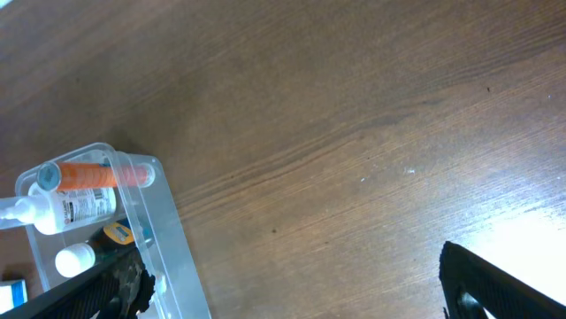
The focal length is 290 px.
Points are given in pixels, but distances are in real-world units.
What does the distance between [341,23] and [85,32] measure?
1.209 ft

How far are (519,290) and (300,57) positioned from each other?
336 millimetres

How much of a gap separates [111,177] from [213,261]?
0.544ft

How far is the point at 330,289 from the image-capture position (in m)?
0.356

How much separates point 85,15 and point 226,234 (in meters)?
0.379

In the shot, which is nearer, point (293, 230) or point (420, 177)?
point (420, 177)

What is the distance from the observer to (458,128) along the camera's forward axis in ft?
1.075

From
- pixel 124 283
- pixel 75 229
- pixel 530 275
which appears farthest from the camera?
pixel 75 229

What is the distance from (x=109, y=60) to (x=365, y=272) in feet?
1.485

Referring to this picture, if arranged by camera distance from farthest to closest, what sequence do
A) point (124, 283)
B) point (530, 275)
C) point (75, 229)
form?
point (75, 229)
point (530, 275)
point (124, 283)

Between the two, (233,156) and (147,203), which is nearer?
(147,203)

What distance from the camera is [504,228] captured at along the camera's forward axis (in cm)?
32.0

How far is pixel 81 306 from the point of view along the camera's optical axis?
6.6 cm

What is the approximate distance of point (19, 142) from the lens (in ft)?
1.444

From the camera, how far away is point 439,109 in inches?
13.04

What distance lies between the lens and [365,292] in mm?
348

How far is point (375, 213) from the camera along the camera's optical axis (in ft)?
1.132

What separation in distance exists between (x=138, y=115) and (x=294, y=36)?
0.240m

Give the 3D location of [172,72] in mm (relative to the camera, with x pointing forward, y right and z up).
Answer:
(392, -147, 118)

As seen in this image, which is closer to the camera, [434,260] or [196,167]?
[434,260]

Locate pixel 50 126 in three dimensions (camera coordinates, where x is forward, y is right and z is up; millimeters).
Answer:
(429, -347, 49)

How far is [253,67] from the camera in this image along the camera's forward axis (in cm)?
37.1

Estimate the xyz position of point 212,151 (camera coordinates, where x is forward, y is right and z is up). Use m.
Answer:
(0.382, -0.090, 0.010)
